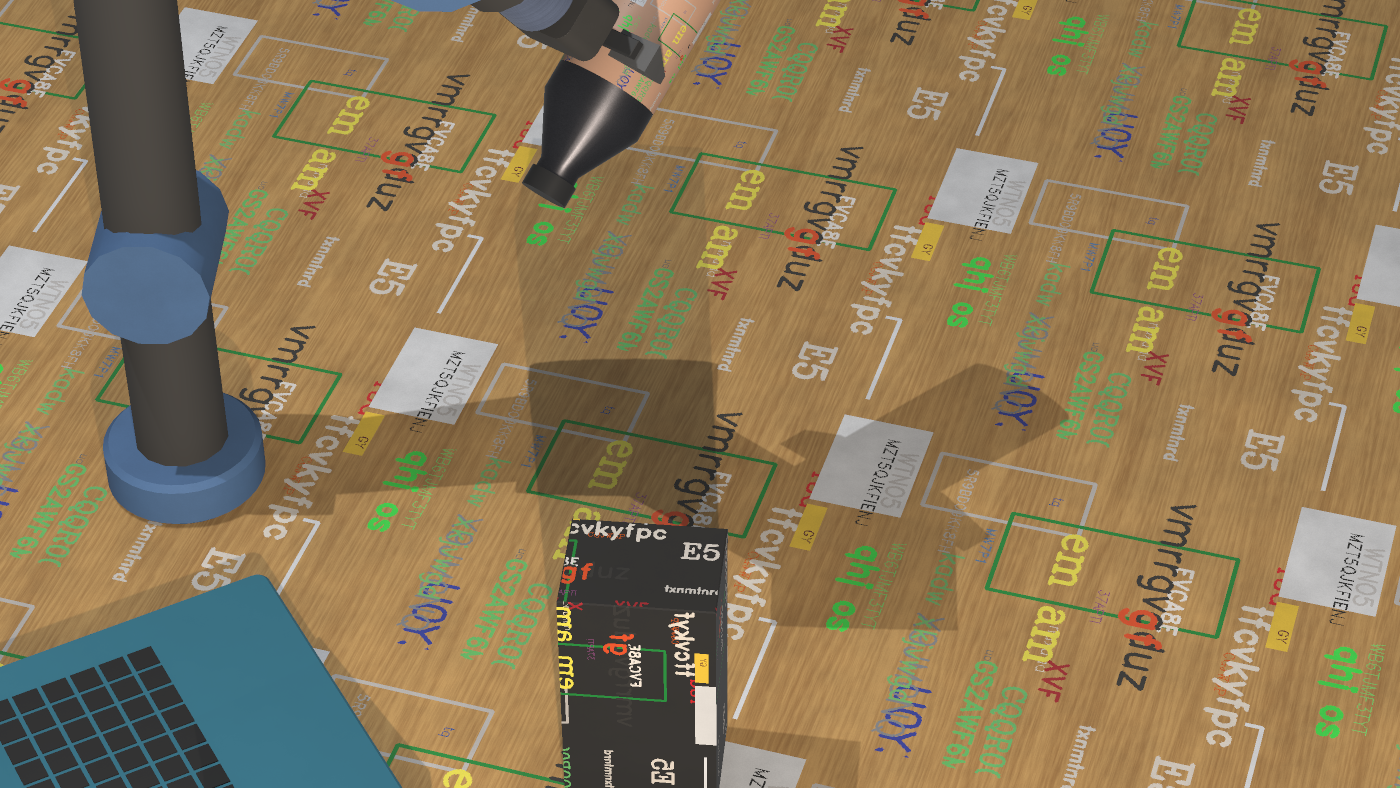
Depth estimate for the box at pixel [643, 655], please.
Options: 1.21 meters | 0.74 meters | 0.45 meters | 1.98 meters
1.98 meters
Can you measure the bottle at pixel [610, 95] to the box at pixel [643, 655]?
Options: 0.54 meters | 0.33 meters | 1.43 meters | 0.88 meters
0.33 meters
What distance is the spot at pixel [1145, 585] from the camera at?
Options: 2.21 meters | 1.46 meters
2.21 meters
camera to the bottle at pixel [610, 95] longer than camera to the spot at pixel [258, 260]?
Options: No | Yes
No
Can you measure the spot at pixel [662, 492] to the spot at pixel [444, 478]?
Options: 0.15 meters | 0.37 meters | 0.23 meters | 0.58 meters
0.15 meters
